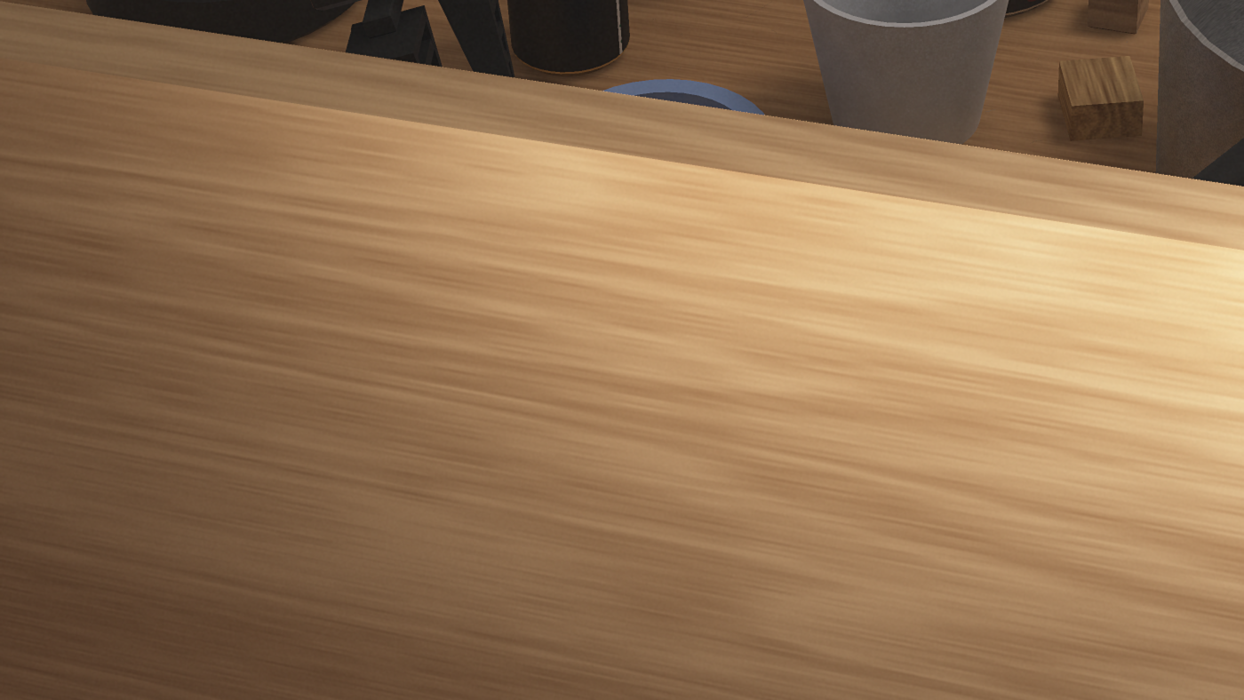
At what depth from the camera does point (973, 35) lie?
130.7 centimetres

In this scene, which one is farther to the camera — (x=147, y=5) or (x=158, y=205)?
(x=147, y=5)

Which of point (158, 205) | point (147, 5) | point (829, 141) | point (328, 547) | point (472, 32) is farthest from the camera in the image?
point (147, 5)

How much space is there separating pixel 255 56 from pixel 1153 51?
2.612 ft

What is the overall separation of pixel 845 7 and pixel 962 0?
5.0 cm

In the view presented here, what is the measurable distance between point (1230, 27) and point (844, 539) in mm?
705

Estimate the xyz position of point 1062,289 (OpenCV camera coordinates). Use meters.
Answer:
(0.086, -0.012, 0.621)

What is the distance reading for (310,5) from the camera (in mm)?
1438

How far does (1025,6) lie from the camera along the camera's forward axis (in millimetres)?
1424

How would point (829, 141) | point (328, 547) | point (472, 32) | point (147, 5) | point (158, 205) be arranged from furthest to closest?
point (147, 5) > point (472, 32) > point (328, 547) > point (158, 205) > point (829, 141)

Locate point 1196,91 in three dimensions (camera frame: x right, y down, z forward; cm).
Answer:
(21.9, -9.8, 121.8)

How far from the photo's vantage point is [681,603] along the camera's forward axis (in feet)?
2.33

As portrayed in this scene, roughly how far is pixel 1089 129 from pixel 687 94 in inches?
6.72

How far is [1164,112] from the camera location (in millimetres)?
1260

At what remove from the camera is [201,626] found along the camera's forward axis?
77.2cm

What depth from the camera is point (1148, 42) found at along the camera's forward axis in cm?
140.7

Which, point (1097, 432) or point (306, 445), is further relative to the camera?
point (306, 445)

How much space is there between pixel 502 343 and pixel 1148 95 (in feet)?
2.45

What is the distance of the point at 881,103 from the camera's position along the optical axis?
1.33 metres

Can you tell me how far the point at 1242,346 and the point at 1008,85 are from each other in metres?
0.78

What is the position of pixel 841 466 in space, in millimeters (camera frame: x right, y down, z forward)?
(46, 24, 670)

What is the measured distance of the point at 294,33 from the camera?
1.44m

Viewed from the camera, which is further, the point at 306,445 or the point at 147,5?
the point at 147,5
